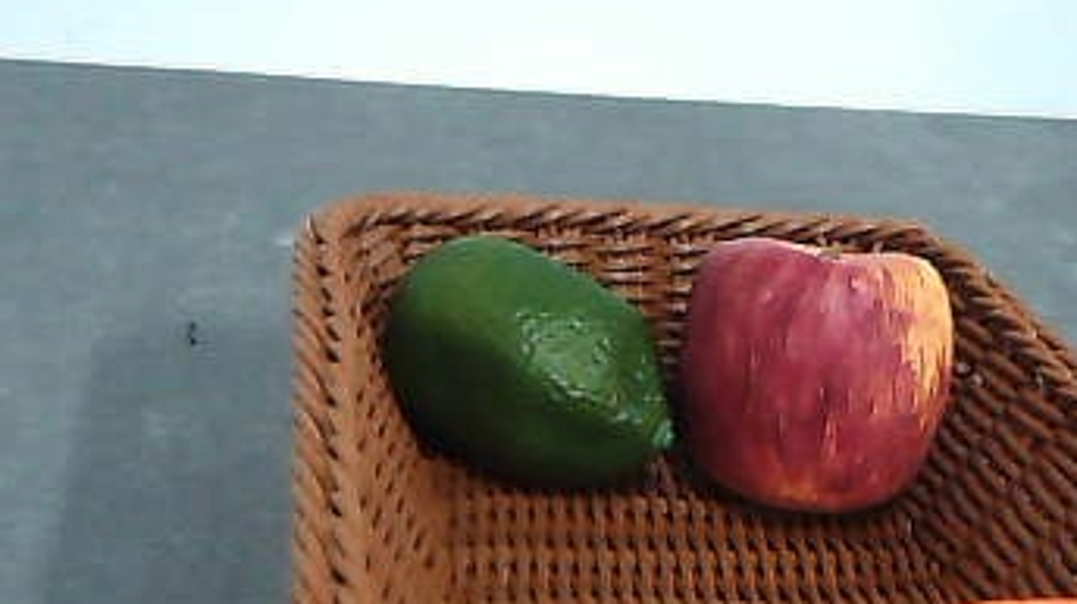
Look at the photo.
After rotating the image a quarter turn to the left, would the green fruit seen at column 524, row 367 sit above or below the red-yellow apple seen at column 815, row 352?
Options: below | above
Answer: below
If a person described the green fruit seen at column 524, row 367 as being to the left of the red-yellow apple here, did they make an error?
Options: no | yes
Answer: no
